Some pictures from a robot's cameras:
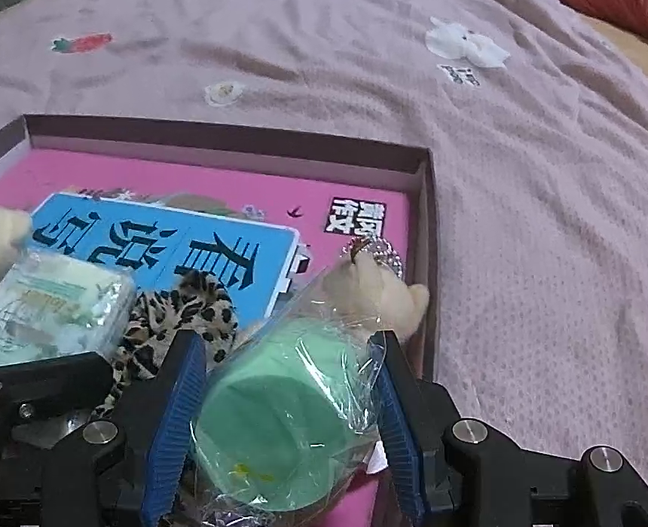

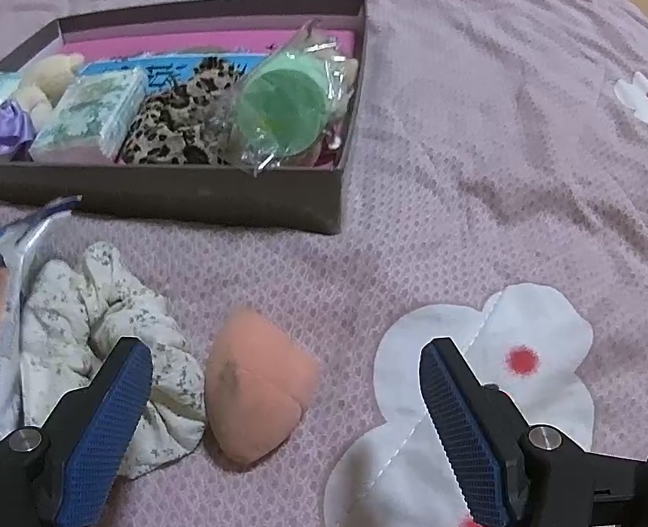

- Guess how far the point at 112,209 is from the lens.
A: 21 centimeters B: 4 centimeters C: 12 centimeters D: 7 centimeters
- A
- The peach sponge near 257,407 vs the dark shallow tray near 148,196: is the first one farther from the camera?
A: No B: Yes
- A
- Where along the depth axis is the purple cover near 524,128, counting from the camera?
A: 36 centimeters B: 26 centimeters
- B
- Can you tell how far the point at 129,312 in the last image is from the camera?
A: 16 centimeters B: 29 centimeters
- A
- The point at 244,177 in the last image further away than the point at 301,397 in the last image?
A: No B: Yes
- B
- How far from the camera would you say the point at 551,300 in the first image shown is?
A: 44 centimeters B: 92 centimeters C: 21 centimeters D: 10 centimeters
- C
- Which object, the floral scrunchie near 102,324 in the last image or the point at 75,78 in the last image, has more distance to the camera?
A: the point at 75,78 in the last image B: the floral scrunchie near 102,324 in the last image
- A
